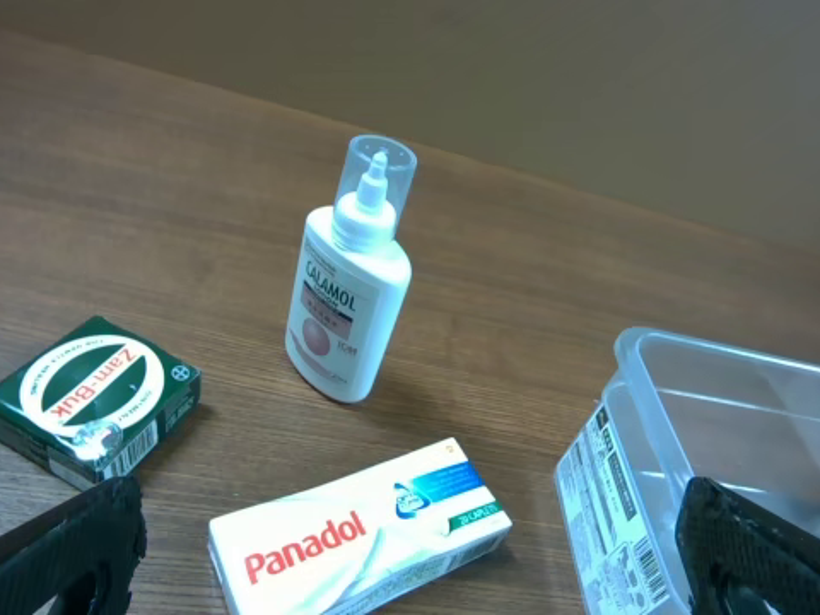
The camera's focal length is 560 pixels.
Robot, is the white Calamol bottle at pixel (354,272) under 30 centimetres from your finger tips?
Yes.

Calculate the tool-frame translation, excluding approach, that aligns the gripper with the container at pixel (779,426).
Right 18.5 centimetres, then down 10.5 centimetres.

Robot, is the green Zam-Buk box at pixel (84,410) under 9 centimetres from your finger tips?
No.

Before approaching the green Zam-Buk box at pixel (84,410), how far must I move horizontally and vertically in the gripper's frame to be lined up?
Left 13.9 centimetres, then down 6.8 centimetres.

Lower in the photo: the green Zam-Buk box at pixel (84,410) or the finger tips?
The finger tips.

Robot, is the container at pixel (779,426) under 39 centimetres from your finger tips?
Yes.

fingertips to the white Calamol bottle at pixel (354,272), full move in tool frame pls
Left 2.8 centimetres, then down 2.3 centimetres, then forward 16.0 centimetres.

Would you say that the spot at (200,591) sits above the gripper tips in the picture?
No.

